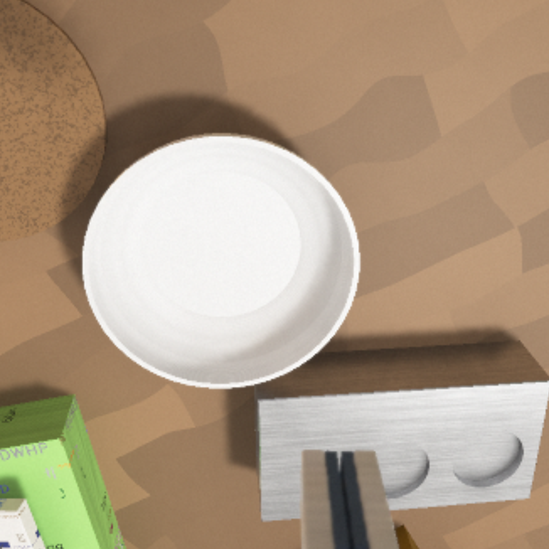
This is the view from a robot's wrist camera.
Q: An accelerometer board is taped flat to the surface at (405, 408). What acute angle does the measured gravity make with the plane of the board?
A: 90°
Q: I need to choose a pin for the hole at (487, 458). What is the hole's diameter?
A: 33 millimeters
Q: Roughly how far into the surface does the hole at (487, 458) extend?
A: 5 millimeters
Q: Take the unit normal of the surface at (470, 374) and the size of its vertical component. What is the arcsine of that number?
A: 0°
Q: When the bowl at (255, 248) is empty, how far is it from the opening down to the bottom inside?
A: 25 millimeters
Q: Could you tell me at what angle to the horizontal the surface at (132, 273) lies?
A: 33°
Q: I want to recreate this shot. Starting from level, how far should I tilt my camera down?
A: 65°
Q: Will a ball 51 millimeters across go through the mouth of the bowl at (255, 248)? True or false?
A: True
